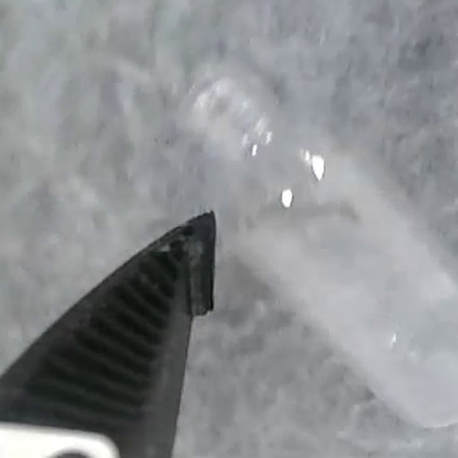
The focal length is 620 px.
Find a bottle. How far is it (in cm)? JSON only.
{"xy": [331, 234], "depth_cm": 19.6}
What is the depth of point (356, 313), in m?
0.211
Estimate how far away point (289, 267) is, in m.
0.196
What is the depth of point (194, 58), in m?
0.161
